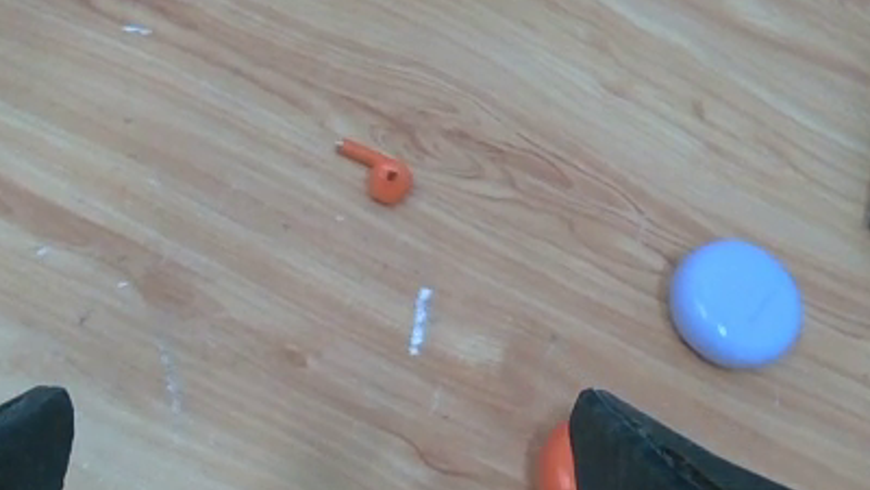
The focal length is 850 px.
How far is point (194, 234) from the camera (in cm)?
30.0
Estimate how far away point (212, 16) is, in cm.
33.5
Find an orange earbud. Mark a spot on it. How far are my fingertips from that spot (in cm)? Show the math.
Where the fingertips would meet: at (317, 413), depth ≈ 14.9 cm
Orange earbud: at (388, 186), depth ≈ 31.2 cm
Ahead = object depth − fingertip depth = 31.2 − 14.9 = 16.3 cm
Right of the fingertips ≈ 1.9 cm
Down from the fingertips ≈ -6.2 cm
Distance = √(ahead² + right² + down²) = √(16.3² + 1.9² + (-6.2)²) = 17.5 cm
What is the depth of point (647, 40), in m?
0.37
